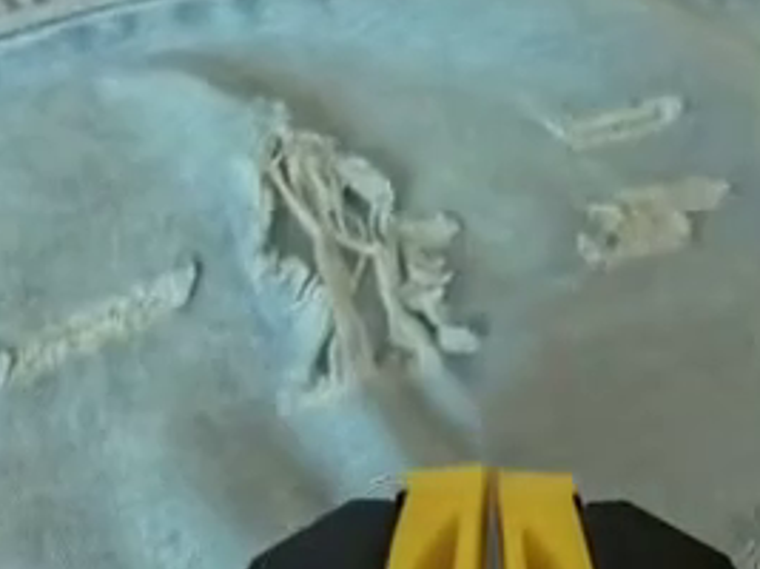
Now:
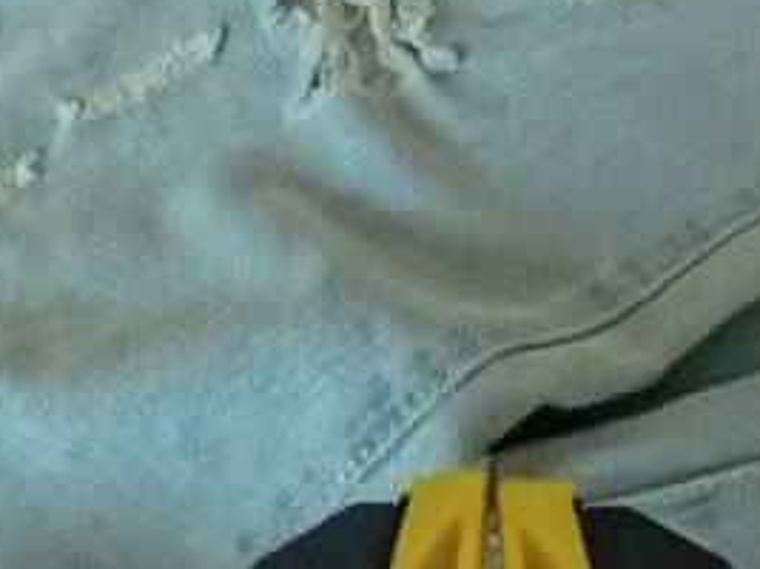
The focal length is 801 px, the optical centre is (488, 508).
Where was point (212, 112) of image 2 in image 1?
[186, 385]
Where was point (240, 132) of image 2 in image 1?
[226, 421]
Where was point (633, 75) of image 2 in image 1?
[656, 368]
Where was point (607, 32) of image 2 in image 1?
[627, 307]
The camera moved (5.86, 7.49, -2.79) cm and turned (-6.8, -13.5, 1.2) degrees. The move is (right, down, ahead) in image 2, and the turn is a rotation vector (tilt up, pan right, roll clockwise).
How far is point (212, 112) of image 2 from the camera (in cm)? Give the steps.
In image 1: (186, 385)
Lens distortion: too large to triangulate
Depth by eye ≈ 23.2 cm
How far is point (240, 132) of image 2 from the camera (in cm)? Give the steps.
In image 1: (226, 421)
Lens distortion: too large to triangulate
Depth by eye ≈ 23.1 cm
